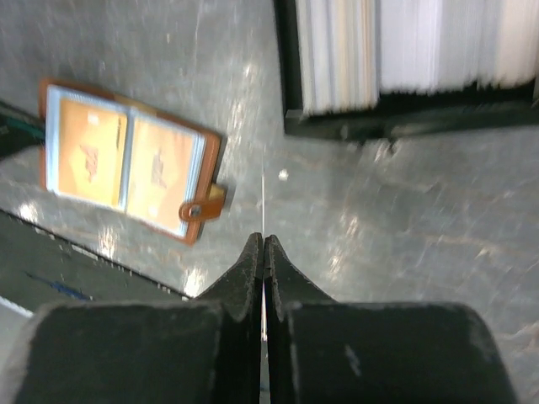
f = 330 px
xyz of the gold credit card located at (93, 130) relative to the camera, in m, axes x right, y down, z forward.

(-0.145, -0.060, 0.271)

